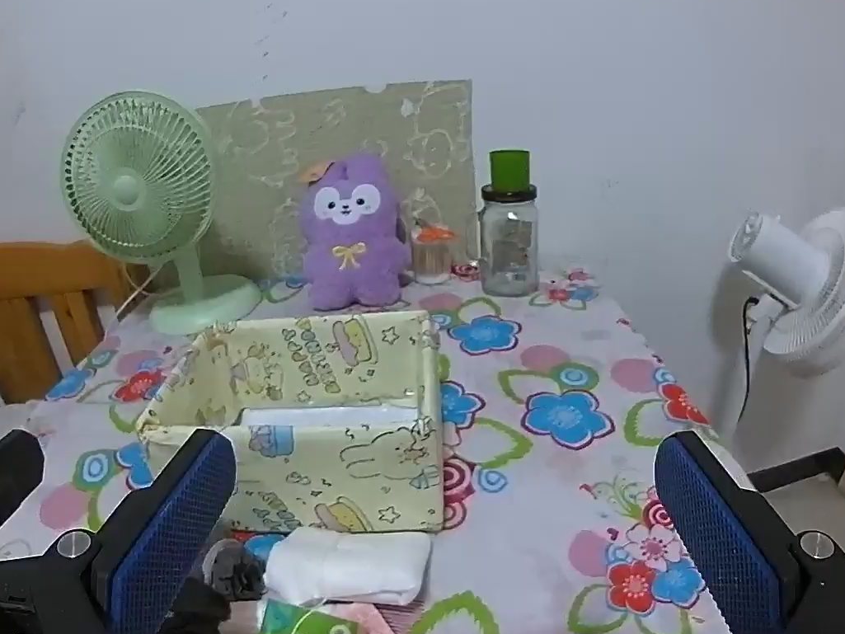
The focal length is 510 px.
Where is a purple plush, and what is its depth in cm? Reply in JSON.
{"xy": [358, 255], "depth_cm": 64.4}
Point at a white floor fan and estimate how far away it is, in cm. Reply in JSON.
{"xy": [825, 278], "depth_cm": 61.8}
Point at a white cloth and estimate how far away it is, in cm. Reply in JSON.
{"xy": [312, 564], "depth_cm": 24.9}
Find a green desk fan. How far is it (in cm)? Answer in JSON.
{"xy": [138, 158], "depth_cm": 48.7}
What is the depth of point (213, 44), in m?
0.641
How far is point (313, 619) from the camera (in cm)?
21.0
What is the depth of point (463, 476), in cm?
36.8
